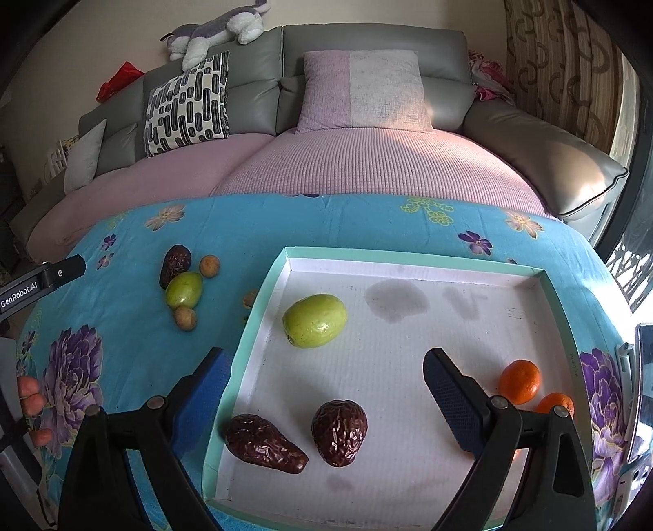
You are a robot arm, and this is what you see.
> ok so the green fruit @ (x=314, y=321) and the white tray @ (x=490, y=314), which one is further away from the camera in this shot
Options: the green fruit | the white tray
the white tray
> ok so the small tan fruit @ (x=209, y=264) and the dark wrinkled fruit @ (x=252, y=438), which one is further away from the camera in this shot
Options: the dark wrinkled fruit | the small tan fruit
the small tan fruit
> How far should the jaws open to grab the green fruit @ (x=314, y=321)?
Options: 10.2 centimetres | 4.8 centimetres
4.8 centimetres
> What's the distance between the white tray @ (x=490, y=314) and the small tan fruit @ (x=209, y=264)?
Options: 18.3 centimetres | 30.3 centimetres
30.3 centimetres
